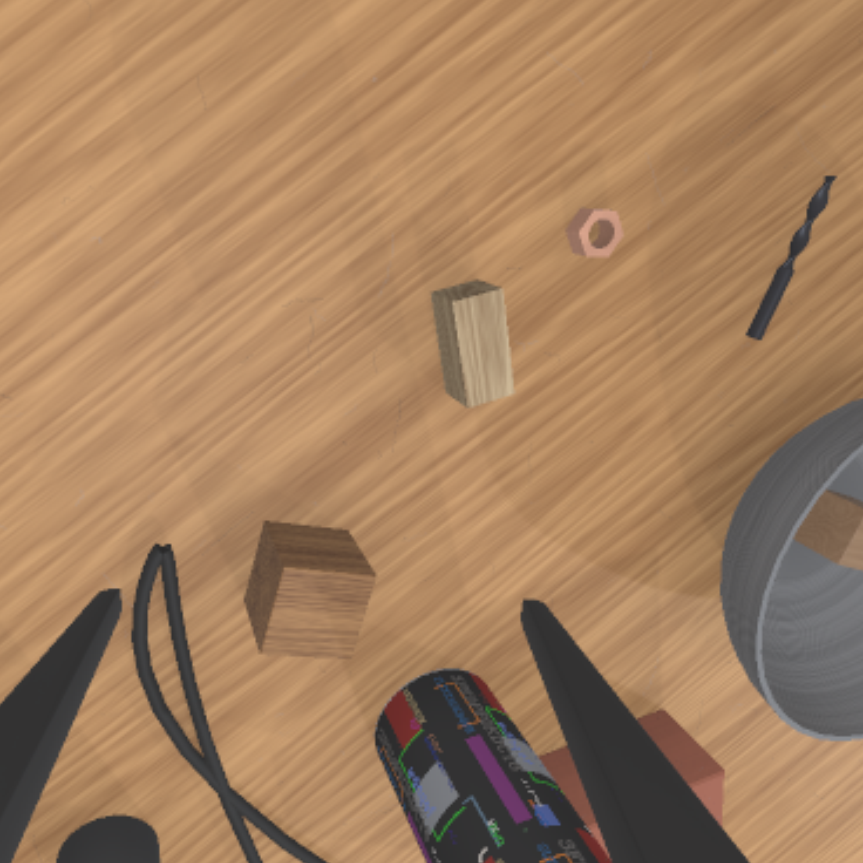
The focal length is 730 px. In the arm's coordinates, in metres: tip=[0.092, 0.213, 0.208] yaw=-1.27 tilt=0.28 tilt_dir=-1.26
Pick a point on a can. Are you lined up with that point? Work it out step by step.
Can: at (503, 843)
Spot straight below the gripper: (198, 340)
Offset right in the image: about 0.098 m
Offset up in the image: about -0.176 m
Image right, in the arm's axes = (cos(yaw), sin(yaw)) = (cos(-1.27), sin(-1.27)) = (0.296, -0.955)
Image up, in the arm's axes = (-sin(yaw), cos(yaw)) = (0.955, 0.296)
Move = offset right * image right + offset up * image up = 0.098 * (0.296, -0.955) + (-0.176) * (0.955, 0.296) = (-0.139, -0.146) m
Goal = tip + move = (0.092, 0.213) + (-0.139, -0.146) = (-0.047, 0.067) m
Distance to move = sqrt((-0.139)^2 + (-0.146)^2) = 0.202 m
Lined up (within 0.02 m)? 0.202 >= 0.02, so no
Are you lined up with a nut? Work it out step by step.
Nut: at (606, 233)
Spot straight below the gripper: (198, 340)
Offset right in the image: about 0.174 m
Offset up in the image: about 0.041 m
Image right, in the arm's axes = (cos(yaw), sin(yaw)) = (cos(-1.27), sin(-1.27)) = (0.296, -0.955)
Image up, in the arm's axes = (-sin(yaw), cos(yaw)) = (0.955, 0.296)
Move = offset right * image right + offset up * image up = 0.174 * (0.296, -0.955) + 0.041 * (0.955, 0.296) = (0.091, -0.154) m
Goal = tip + move = (0.092, 0.213) + (0.091, -0.154) = (0.183, 0.059) m
Distance to move = sqrt(0.091^2 + (-0.154)^2) = 0.179 m
Lined up (within 0.02 m)? 0.179 >= 0.02, so no
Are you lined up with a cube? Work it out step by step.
Cube: at (308, 592)
Spot straight below the gripper: (198, 340)
Offset right in the image: about 0.035 m
Offset up in the image: about -0.094 m
Image right, in the arm's axes = (cos(yaw), sin(yaw)) = (cos(-1.27), sin(-1.27)) = (0.296, -0.955)
Image up, in the arm's axes = (-sin(yaw), cos(yaw)) = (0.955, 0.296)
Move = offset right * image right + offset up * image up = 0.035 * (0.296, -0.955) + (-0.094) * (0.955, 0.296) = (-0.079, -0.061) m
Goal = tip + move = (0.092, 0.213) + (-0.079, -0.061) = (0.013, 0.152) m
Distance to move = sqrt((-0.079)^2 + (-0.061)^2) = 0.100 m
Lined up (within 0.02 m)? 0.100 >= 0.02, so no
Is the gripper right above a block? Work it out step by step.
Block: at (472, 343)
Spot straight below the gripper: (198, 340)
Offset right in the image: about 0.106 m
Offset up in the image: about 0.000 m
Image right, in the arm's axes = (cos(yaw), sin(yaw)) = (cos(-1.27), sin(-1.27)) = (0.296, -0.955)
Image up, in the arm's axes = (-sin(yaw), cos(yaw)) = (0.955, 0.296)
Move = offset right * image right + offset up * image up = 0.106 * (0.296, -0.955) + 0.000 * (0.955, 0.296) = (0.031, -0.101) m
Goal = tip + move = (0.092, 0.213) + (0.031, -0.101) = (0.123, 0.112) m
Distance to move = sqrt(0.031^2 + (-0.101)^2) = 0.106 m
Lined up (within 0.02 m)? 0.106 >= 0.02, so no
